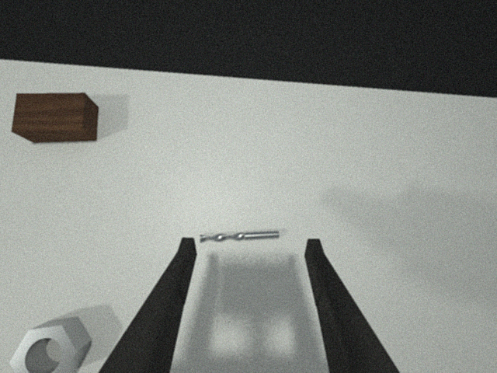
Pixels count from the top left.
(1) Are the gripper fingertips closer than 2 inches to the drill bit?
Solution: No.
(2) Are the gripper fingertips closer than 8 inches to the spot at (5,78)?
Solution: No.
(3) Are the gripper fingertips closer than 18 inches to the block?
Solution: Yes.
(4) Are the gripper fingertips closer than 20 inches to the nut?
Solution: Yes.
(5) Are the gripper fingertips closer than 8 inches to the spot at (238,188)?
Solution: Yes.
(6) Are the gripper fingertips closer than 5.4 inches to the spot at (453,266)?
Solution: No.
